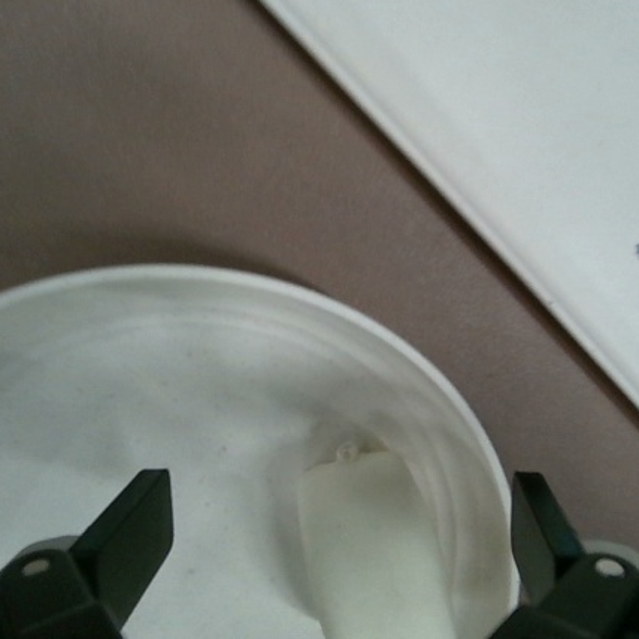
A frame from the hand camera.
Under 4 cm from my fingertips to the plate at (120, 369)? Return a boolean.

false

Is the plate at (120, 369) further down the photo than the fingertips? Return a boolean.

false

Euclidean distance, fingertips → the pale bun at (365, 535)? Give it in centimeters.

1.3 cm

